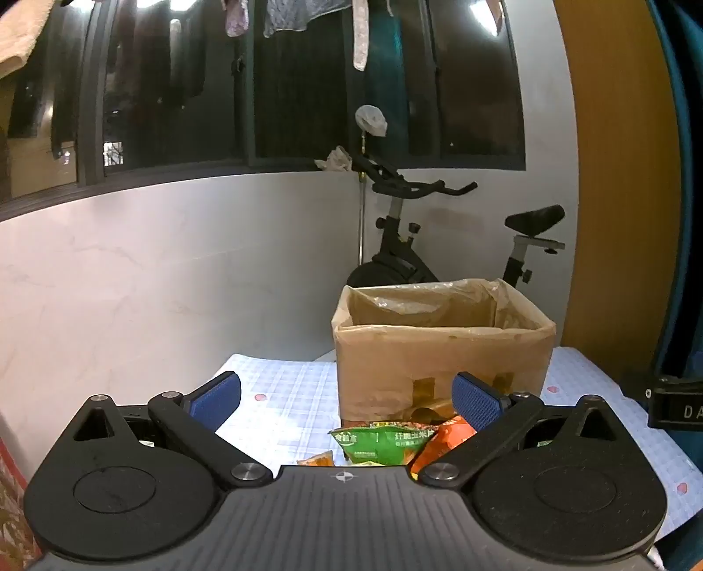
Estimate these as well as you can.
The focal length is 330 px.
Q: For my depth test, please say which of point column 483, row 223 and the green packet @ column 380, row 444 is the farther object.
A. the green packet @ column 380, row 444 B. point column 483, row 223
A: B
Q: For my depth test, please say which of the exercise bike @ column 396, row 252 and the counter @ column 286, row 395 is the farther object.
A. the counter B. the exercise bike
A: B
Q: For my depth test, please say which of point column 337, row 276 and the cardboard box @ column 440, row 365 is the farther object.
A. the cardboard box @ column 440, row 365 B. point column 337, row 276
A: B
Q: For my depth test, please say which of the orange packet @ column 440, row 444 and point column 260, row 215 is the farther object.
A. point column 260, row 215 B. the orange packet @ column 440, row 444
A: A
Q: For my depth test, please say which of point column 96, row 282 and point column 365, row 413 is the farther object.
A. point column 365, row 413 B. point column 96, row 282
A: B
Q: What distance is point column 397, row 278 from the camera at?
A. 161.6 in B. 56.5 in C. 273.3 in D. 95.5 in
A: B
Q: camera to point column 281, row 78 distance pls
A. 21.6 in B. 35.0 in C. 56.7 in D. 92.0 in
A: C
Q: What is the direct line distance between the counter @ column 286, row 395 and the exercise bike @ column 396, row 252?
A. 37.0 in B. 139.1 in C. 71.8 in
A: A
